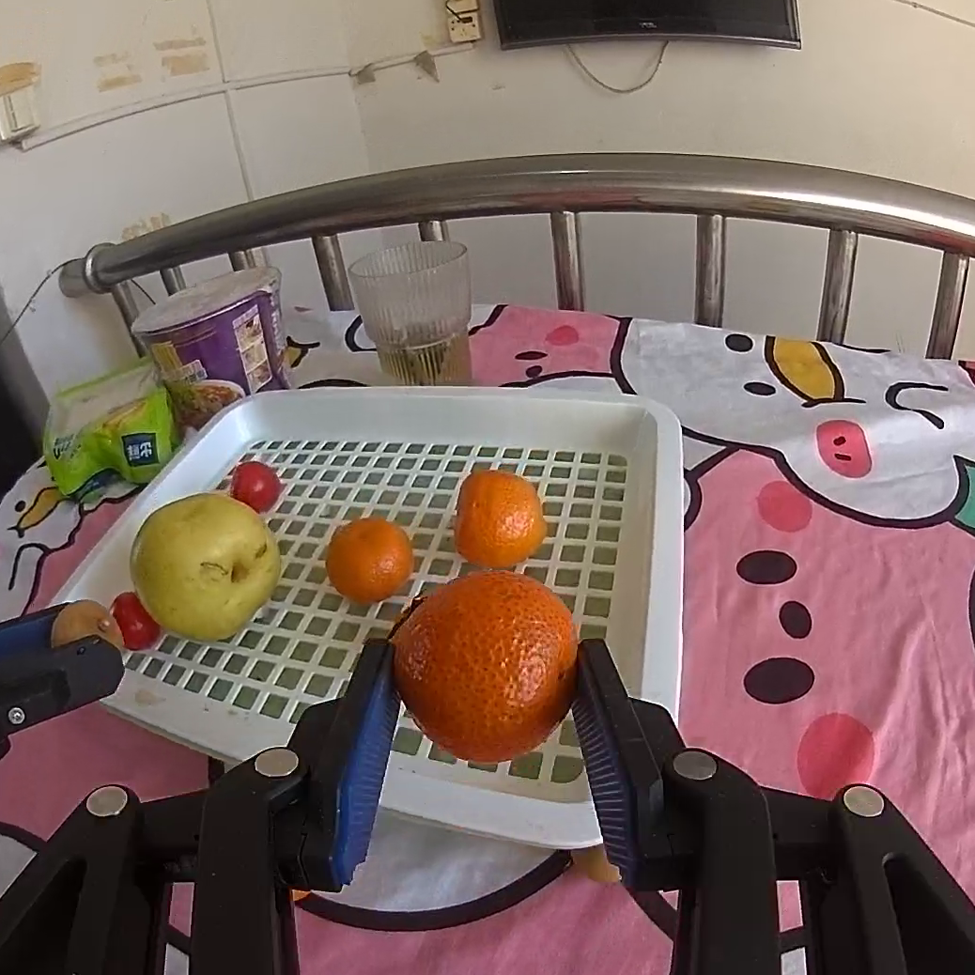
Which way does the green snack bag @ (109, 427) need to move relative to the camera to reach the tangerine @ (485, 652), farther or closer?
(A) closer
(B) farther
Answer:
A
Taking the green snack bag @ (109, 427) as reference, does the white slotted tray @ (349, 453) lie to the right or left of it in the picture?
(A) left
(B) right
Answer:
B
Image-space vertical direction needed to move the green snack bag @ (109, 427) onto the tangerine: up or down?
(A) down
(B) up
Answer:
A
